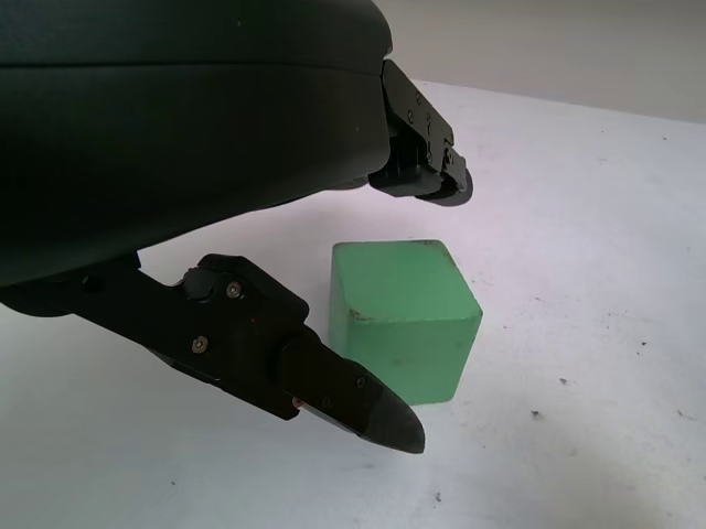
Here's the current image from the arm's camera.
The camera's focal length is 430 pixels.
dist the point at (519, 268) to the green block at (404, 315): 14 centimeters
the point at (92, 486) or the point at (599, 262) nearer camera: The point at (92, 486)
